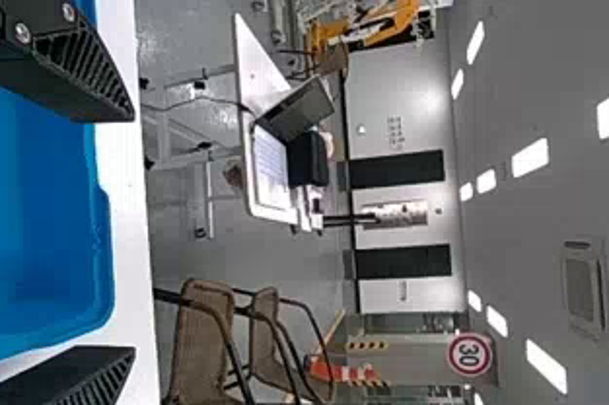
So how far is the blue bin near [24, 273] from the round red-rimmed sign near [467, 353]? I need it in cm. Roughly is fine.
488 cm
